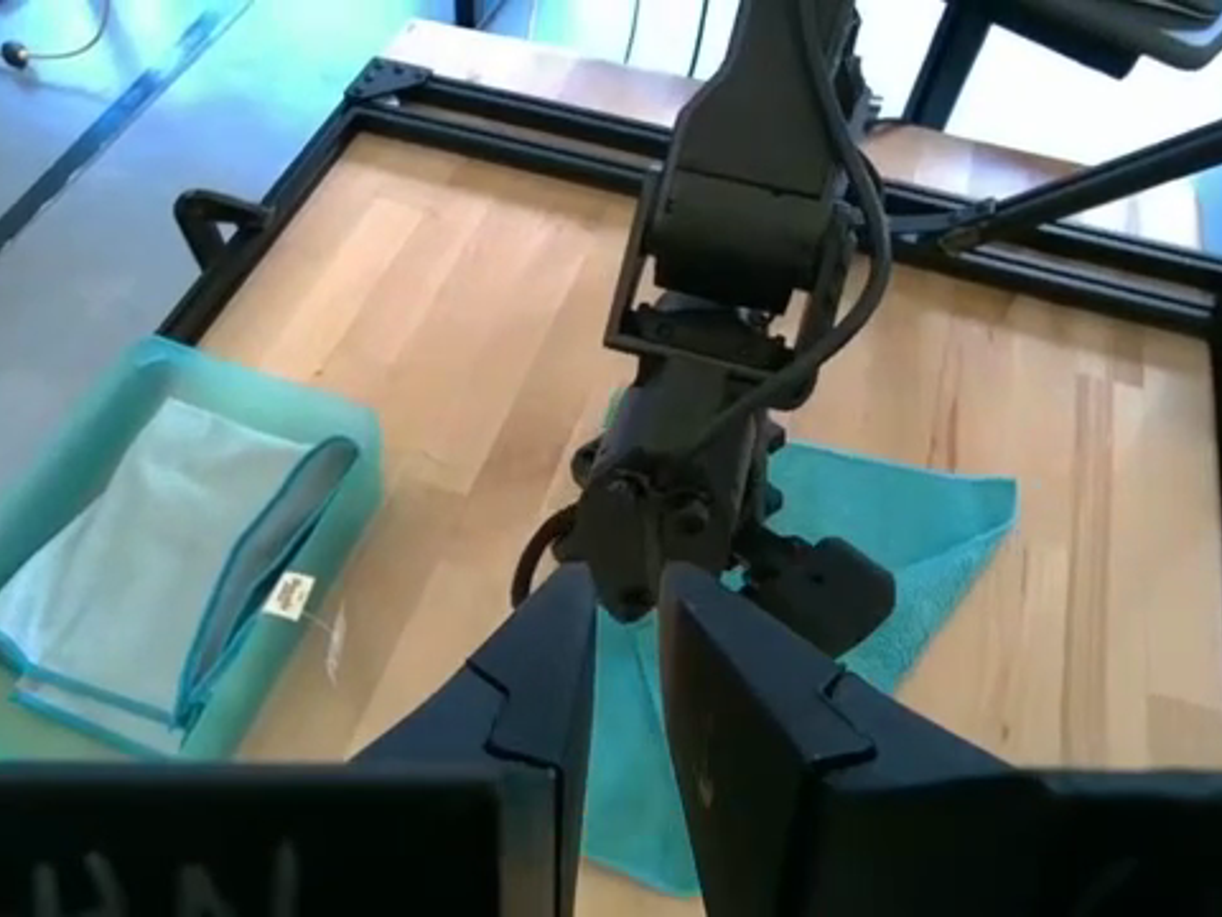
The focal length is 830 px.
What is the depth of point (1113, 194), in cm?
54.4
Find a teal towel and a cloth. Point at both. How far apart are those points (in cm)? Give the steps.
Teal towel: pixel (930, 520), depth ≈ 53.0 cm
Cloth: pixel (115, 620), depth ≈ 48.4 cm
Offset across the image ≈ 50.5 cm
Depth offset = 53.0 - 48.4 = 4.6 cm
Total distance = √(offset across the image² + depth offset²) = √(50.5² + 4.6²) = 50.7 cm
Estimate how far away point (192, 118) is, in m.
2.086
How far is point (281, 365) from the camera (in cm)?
60.1
